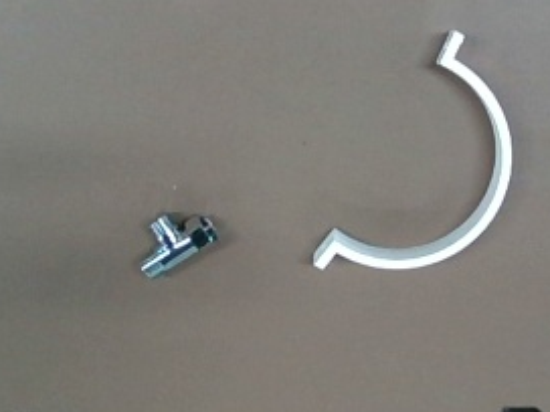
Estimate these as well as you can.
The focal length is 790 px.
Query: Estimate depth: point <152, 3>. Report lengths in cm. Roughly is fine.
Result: 55 centimeters
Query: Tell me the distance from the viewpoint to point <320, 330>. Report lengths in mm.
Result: 598 millimeters
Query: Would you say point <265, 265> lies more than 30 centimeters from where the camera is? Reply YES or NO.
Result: YES
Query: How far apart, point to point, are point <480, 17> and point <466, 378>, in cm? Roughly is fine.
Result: 27 centimeters
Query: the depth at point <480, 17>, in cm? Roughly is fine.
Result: 54 centimeters
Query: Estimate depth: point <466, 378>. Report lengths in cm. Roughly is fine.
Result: 60 centimeters
